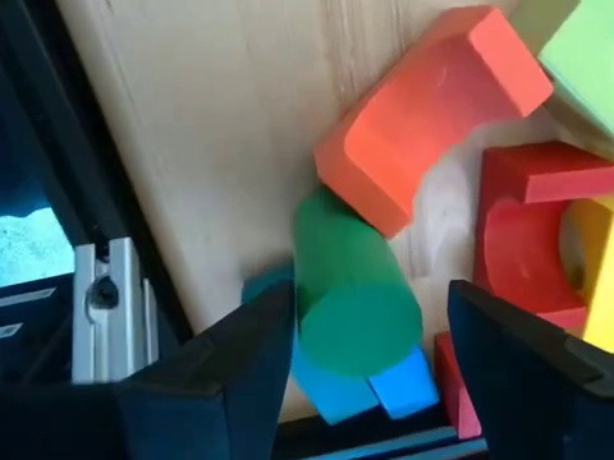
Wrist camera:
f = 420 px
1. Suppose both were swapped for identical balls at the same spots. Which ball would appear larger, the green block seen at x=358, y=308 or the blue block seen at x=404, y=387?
The green block
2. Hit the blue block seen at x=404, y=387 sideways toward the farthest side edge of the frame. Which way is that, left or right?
Left
